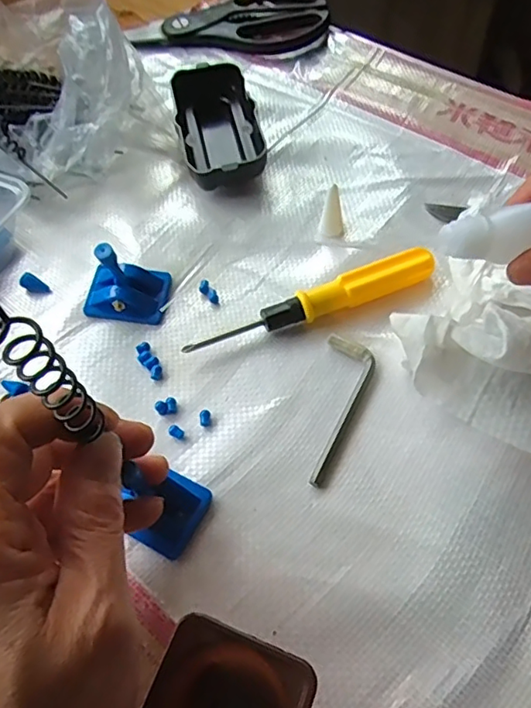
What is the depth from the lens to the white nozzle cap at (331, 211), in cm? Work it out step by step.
Opposite edges: (332, 184), (332, 239)
Actual span parallel to the image plane ~ 3.3 cm
Span in the image = 239 - 184 = 55 px
Focal length ~ 560 px
Distance from the camera = focal length * actual span / span in the image = 560 * 3.3 / 55 = 33.6 cm
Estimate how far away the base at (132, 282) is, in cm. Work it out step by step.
Opposite edges: (92, 279), (170, 293)
Actual span parallel to the image plane ~ 4.3 cm
Span in the image = sqrt((170 - 92)**2 + (293 - 279)**2) = 79 px
Distance from the camera = focal length * actual span / span in the image = 560 * 4.3 / 79 = 30.5 cm
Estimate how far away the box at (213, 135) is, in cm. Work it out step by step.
Opposite edges: (202, 65), (237, 186)
Actual span parallel to the image plane ~ 8.5 cm
Span in the image = sqrt((237 - 202)**2 + (186 - 65)**2) = 126 px
Distance from the camera = focal length * actual span / span in the image = 560 * 8.5 / 126 = 37.8 cm
